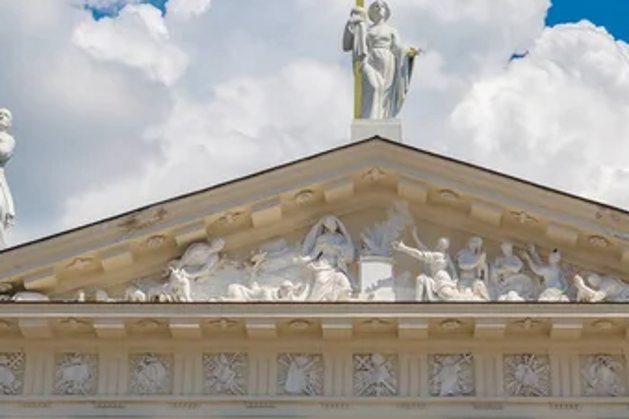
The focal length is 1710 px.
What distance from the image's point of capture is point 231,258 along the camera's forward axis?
2545 cm

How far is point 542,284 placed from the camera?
24927mm

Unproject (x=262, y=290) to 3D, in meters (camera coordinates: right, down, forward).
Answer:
(-0.76, 1.18, 25.02)

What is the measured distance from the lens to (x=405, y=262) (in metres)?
25.2

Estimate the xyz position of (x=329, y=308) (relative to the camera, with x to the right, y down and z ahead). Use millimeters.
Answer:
(210, 1406, 24238)

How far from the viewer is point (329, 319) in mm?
24220

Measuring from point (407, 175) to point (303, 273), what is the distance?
213 cm

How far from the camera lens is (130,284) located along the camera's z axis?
25286 mm

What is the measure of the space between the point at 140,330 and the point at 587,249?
663 centimetres

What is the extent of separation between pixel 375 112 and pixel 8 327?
6.57m

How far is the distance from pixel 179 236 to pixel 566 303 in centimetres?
575

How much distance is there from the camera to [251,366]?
24.6m

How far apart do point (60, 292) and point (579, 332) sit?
24.8ft

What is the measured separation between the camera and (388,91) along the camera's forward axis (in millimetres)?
26959

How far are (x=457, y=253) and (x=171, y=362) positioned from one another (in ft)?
14.7

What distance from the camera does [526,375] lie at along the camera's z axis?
2443 cm

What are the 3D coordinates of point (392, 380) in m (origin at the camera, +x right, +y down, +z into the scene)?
(1.12, 2.46, 24.48)

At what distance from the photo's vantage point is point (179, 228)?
82.7ft
